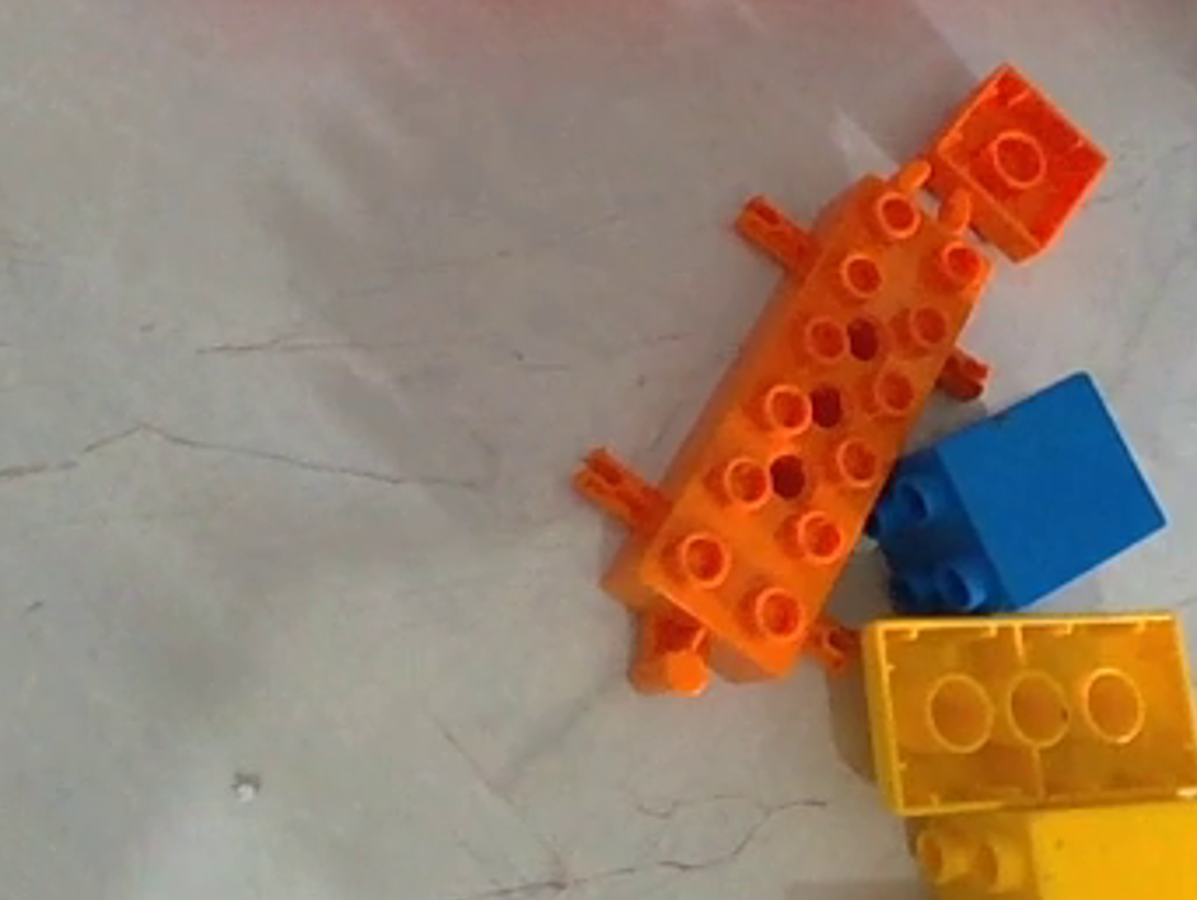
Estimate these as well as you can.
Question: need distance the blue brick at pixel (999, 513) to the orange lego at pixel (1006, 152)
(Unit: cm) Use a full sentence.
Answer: Going straight from the blue brick at pixel (999, 513) to the orange lego at pixel (1006, 152) covers 9.0 centimeters.

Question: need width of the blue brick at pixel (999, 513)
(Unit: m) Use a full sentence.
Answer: The span of the blue brick at pixel (999, 513) from edge to edge is 0.030 meters.

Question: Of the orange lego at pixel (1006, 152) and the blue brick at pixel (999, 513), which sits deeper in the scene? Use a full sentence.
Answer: Between the orange lego at pixel (1006, 152) and the blue brick at pixel (999, 513), the object deeper in the scene is the orange lego.

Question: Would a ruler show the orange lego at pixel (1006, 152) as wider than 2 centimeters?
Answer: Yes.

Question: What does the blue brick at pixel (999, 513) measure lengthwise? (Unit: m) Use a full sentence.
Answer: The longest visible dimension of the blue brick at pixel (999, 513) is 0.048 meters.

